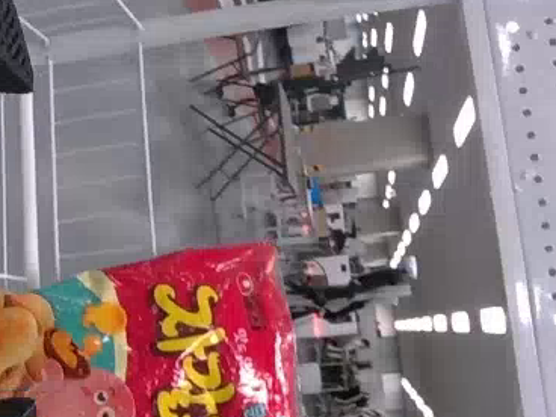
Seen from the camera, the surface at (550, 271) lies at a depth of 15.5 in.
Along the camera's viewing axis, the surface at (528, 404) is 14.9 in out.
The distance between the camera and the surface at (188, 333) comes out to 14.7 in.
